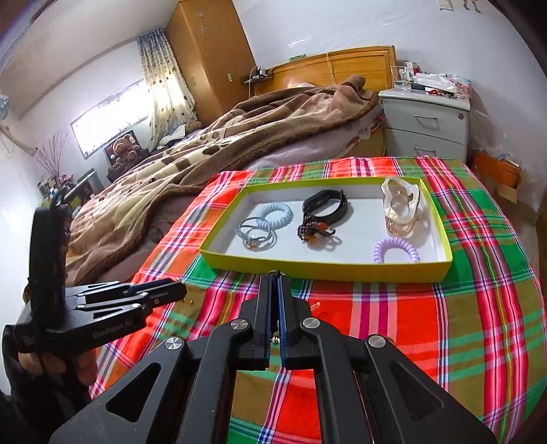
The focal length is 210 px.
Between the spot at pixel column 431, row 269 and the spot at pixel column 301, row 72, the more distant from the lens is the spot at pixel column 301, row 72.
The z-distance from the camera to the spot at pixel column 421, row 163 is 12.2 inches.
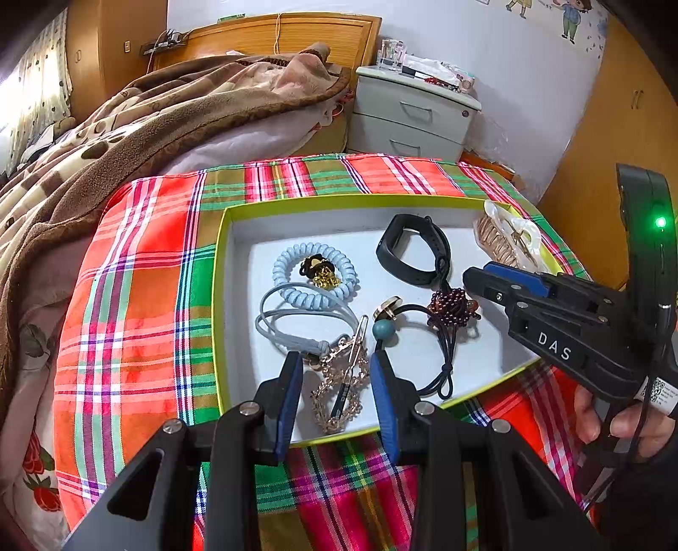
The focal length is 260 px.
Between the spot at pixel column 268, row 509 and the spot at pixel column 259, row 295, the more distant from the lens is the spot at pixel column 259, row 295.
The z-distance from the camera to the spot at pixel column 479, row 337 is 6.3 inches.
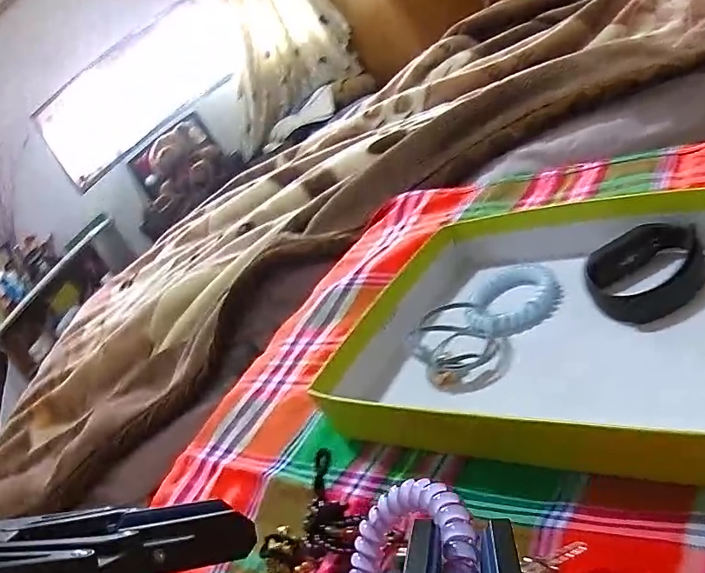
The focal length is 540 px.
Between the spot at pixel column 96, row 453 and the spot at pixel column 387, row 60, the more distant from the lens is the spot at pixel column 387, row 60.
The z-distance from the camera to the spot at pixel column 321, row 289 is 18.0 inches.
